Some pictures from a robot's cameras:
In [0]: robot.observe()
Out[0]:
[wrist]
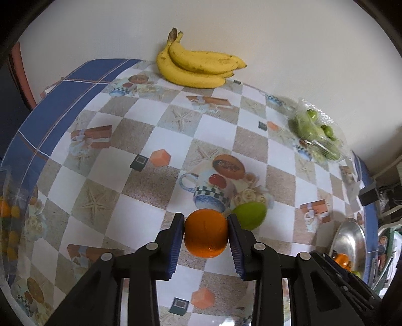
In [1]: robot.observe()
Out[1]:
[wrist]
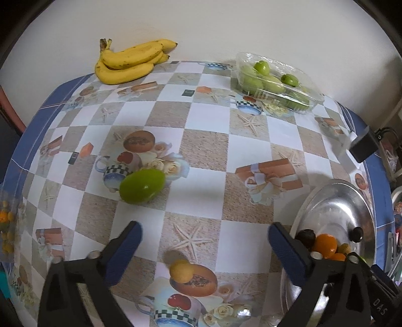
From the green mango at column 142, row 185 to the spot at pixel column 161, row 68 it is 32.5 cm.
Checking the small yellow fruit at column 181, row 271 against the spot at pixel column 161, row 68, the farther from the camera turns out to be the spot at pixel column 161, row 68.
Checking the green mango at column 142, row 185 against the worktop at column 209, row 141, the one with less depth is the green mango.
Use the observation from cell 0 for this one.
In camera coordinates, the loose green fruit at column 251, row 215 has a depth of 17.2 cm.
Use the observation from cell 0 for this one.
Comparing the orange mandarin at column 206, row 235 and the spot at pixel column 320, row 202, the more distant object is the spot at pixel column 320, row 202.
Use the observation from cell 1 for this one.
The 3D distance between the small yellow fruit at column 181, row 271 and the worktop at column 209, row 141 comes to 16.6 cm.
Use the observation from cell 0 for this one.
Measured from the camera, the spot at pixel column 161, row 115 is 24.6 cm away.
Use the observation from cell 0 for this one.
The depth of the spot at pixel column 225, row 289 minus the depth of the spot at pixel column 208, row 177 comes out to -6.1 cm.
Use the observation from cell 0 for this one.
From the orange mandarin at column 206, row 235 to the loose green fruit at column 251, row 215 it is 9.4 cm.
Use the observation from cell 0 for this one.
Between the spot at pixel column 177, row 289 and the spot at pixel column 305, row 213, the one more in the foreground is the spot at pixel column 177, row 289.
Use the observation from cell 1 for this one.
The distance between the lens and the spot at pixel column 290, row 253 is 7.3 cm.
